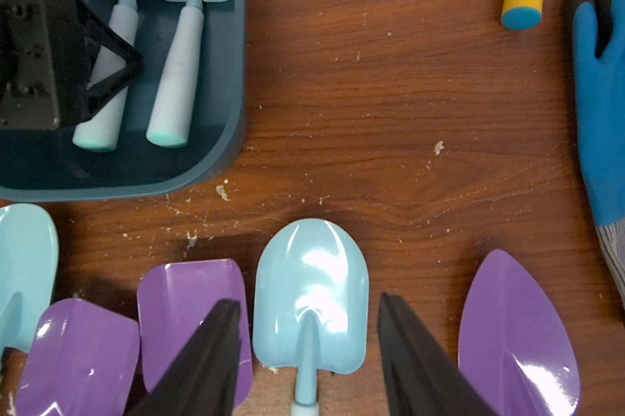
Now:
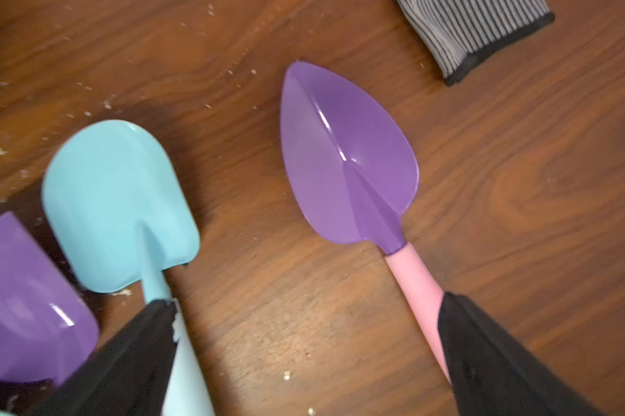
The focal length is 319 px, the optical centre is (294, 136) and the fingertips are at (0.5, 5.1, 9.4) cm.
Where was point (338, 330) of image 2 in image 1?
out of view
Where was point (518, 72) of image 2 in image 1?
out of view
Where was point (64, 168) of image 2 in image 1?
[284, 243]
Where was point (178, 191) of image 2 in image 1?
[365, 308]
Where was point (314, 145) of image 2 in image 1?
[489, 325]
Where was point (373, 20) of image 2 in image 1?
[565, 235]
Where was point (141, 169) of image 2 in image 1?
[338, 273]
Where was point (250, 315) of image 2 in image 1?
out of view
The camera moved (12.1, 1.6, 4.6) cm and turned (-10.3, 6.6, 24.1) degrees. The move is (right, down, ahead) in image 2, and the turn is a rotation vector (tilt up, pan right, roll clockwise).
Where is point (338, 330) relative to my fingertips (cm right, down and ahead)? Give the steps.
Match in image 1: out of view, so can't triangulate
Depth: about 19.4 cm
Right of the camera: about 2.6 cm
Down from the camera: about 11.1 cm
Offset = (right, down, depth) - fingertips = (2.6, 11.1, 19.4) - (0.5, 5.1, 9.4) = (2.1, 6.0, 10.0) cm
Between the fingers? no
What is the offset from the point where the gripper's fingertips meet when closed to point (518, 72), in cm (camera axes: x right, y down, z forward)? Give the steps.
Match in image 1: out of view, so can't triangulate
Depth: about 21.1 cm
Right of the camera: about 14.8 cm
Down from the camera: about -3.9 cm
Offset = (right, down, depth) - fingertips = (14.8, -3.9, 21.1) - (0.5, 5.1, 9.4) = (14.3, -9.0, 11.7) cm
Between the fingers? no
